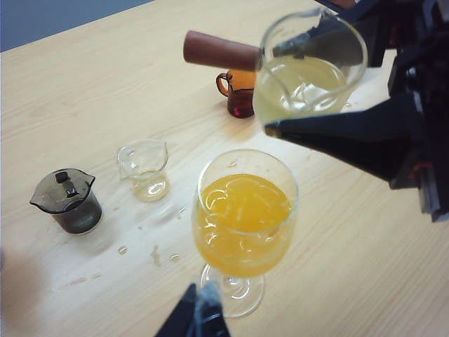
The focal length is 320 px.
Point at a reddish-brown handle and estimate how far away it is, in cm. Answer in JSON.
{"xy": [205, 49], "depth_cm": 19.0}
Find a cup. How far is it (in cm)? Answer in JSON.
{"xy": [142, 159], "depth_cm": 46.1}
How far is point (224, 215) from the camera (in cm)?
21.9
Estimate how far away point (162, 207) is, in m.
0.417
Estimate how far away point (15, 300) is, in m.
0.343
